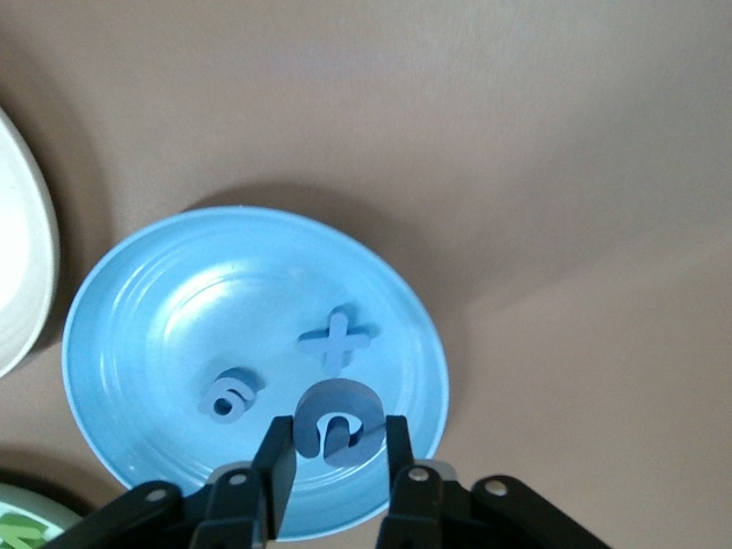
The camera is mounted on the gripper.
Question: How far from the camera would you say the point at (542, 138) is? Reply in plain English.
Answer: The point at (542, 138) is at a depth of 20.4 cm.

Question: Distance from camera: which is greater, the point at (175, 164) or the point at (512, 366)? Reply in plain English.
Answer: Checking the point at (175, 164) against the point at (512, 366), the farther from the camera turns out to be the point at (512, 366).

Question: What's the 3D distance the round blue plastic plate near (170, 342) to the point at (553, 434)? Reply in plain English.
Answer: The direct distance between the round blue plastic plate near (170, 342) and the point at (553, 434) works out to 22.4 cm.

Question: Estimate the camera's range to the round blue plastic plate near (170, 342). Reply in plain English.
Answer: In camera coordinates, the round blue plastic plate near (170, 342) has a depth of 23.8 cm.

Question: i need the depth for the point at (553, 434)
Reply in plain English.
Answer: Seen from the camera, the point at (553, 434) lies at a depth of 25.9 cm.

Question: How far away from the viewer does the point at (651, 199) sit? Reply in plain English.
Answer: The photo places the point at (651, 199) at a depth of 21.2 cm.

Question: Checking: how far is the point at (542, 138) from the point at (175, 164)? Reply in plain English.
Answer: The actual distance between the point at (542, 138) and the point at (175, 164) is close to 17.4 cm.

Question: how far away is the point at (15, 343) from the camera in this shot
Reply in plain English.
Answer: Looking through the camera, the point at (15, 343) is about 22.4 cm away.

